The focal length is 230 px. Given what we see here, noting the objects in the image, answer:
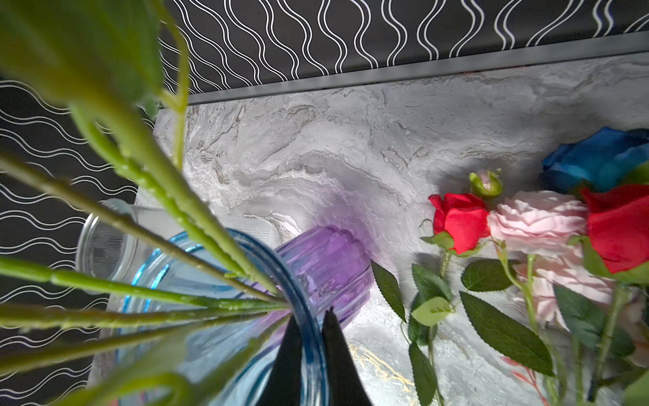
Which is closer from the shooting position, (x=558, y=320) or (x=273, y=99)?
(x=558, y=320)

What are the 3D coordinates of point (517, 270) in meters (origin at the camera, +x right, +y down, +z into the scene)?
(0.184, 0.062, 0.204)

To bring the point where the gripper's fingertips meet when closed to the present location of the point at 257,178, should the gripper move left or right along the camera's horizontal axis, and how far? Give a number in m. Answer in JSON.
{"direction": "left", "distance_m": 0.092}

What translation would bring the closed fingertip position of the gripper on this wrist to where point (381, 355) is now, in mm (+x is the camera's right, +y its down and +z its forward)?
(79, 118, 164)

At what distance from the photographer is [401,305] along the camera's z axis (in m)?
0.249

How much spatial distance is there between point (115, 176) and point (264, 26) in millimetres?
473

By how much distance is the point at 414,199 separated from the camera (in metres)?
0.276

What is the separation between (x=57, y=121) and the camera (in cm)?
43.7

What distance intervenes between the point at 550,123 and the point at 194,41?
0.497 metres

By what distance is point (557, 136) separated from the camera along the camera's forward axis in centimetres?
23.4

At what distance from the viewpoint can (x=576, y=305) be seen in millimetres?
169

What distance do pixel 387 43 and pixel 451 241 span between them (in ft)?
0.845

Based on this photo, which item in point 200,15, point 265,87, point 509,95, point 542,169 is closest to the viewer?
point 542,169

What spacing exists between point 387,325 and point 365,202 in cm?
13.9

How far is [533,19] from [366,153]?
221mm

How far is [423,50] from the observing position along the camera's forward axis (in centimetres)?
31.2

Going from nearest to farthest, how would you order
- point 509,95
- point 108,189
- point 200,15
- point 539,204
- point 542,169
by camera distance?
1. point 539,204
2. point 542,169
3. point 509,95
4. point 200,15
5. point 108,189

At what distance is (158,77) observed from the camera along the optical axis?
5.9cm

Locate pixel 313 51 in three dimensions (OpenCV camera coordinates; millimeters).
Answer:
(0, -210, 349)

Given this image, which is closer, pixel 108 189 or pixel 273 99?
pixel 273 99

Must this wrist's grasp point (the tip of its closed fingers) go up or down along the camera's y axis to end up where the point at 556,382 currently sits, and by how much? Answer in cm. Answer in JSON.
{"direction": "down", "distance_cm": 7.8}

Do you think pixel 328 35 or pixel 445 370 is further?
pixel 328 35

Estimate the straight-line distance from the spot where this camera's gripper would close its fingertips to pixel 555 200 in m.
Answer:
0.211

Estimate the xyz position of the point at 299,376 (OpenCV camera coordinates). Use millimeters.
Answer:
(-4, 47, 64)

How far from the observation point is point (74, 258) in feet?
1.544

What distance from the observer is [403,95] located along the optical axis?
30.7 centimetres

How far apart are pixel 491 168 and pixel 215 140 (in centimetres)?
43.1
